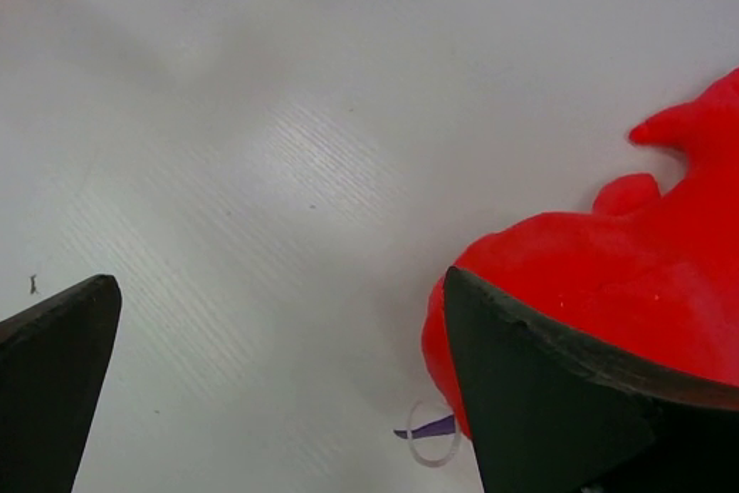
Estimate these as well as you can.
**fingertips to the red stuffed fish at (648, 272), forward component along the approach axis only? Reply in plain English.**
Looking down the gripper's axis, the fingertips are behind the red stuffed fish at (648, 272) by 1.2 inches.

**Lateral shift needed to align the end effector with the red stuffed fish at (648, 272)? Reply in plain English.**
Relative to the jaws, the side-to-side position of the red stuffed fish at (648, 272) is 5.2 inches to the right.

